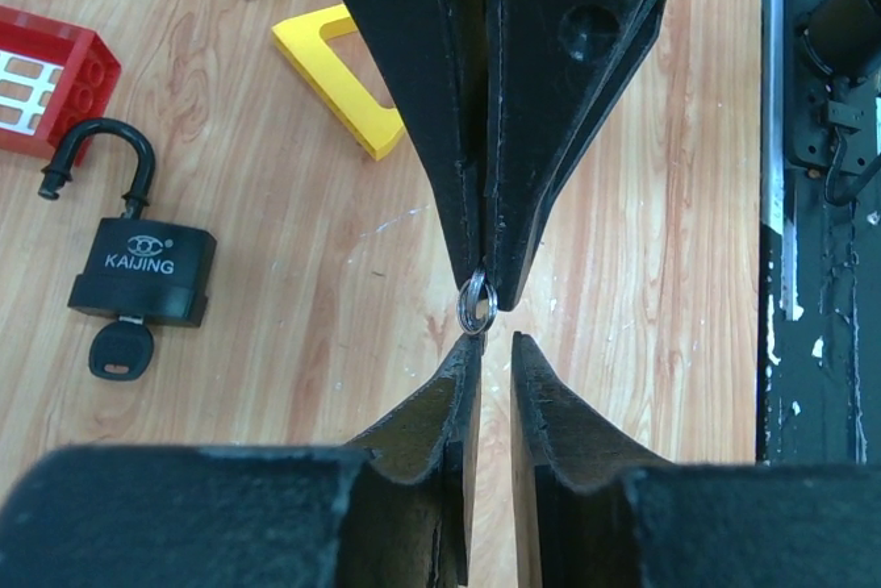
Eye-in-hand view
In the image, the sideways direction away from the black padlock at column 141, row 282 for the gripper is right.
Compared with the jaws, the small key at column 121, row 350 is further to the left in the image.
